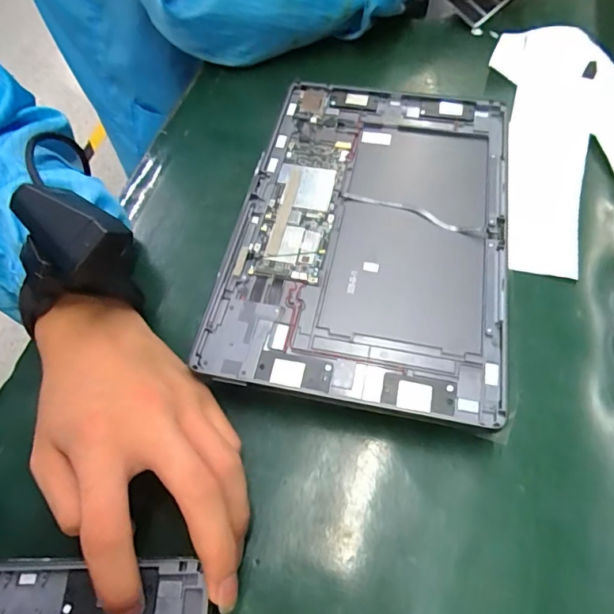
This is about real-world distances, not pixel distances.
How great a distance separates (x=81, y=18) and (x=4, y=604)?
22.82 inches

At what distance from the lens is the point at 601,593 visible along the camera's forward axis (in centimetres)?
22.0

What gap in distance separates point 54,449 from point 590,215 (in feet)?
1.179

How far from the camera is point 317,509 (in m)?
0.248

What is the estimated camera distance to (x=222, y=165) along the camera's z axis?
0.561 m

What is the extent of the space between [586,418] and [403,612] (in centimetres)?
14.1

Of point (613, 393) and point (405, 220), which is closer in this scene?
point (613, 393)

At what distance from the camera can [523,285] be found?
31.3 cm

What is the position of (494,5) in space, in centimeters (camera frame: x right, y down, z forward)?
(18.6, -30.0, 47.6)

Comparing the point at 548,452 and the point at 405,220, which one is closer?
the point at 548,452

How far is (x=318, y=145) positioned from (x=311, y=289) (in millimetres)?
124

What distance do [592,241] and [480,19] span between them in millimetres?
278

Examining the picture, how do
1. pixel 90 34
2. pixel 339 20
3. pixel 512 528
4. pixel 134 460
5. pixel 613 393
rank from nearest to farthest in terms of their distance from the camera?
pixel 134 460 < pixel 512 528 < pixel 613 393 < pixel 339 20 < pixel 90 34

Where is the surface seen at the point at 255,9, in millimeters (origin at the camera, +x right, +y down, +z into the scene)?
(-41, -237, 382)

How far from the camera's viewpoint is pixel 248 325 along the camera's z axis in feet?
0.891

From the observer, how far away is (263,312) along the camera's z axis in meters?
0.277

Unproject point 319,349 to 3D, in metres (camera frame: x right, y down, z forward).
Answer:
(0.007, 0.023, 0.266)

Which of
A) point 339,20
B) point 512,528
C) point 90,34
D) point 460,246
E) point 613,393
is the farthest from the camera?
point 90,34

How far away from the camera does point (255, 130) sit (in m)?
0.502

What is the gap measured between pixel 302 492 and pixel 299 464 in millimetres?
14

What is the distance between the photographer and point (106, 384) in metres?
0.224

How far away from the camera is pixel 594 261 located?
12.42 inches

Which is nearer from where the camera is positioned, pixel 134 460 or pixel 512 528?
pixel 134 460
